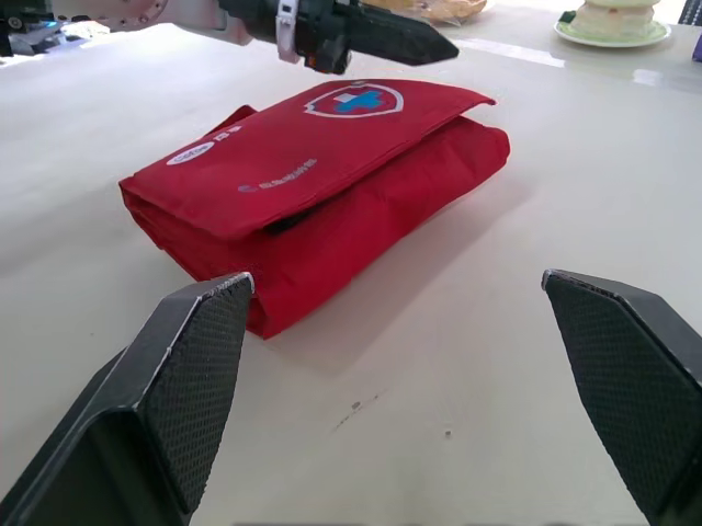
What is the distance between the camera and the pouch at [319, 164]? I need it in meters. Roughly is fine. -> 0.21
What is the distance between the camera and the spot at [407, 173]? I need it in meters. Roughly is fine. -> 0.23
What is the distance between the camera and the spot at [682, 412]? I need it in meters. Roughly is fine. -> 0.06
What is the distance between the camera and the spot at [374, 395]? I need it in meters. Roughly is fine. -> 0.18
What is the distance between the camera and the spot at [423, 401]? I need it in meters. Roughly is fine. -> 0.17
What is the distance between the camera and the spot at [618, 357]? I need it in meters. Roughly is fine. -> 0.07
